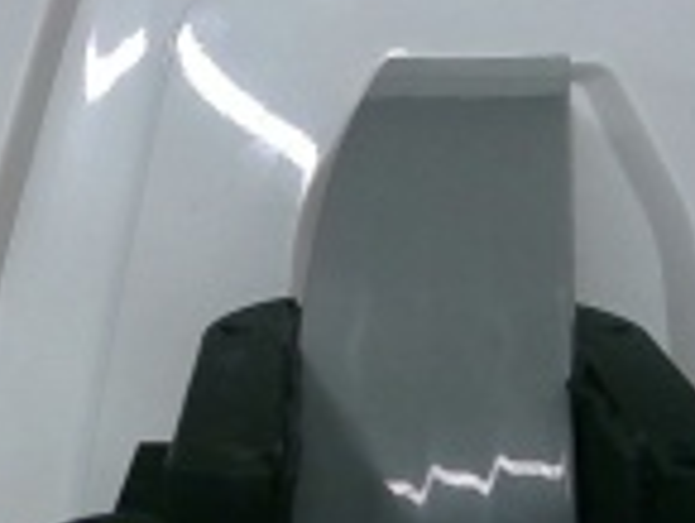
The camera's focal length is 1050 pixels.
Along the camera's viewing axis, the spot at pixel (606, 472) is 3in out.
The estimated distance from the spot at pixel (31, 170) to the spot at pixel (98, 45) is 1in.
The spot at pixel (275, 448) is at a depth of 3in.
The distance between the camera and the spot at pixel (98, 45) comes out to 7in.
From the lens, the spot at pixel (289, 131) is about 7in away.
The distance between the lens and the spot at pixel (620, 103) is 7in.
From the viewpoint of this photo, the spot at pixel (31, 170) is 7in away.
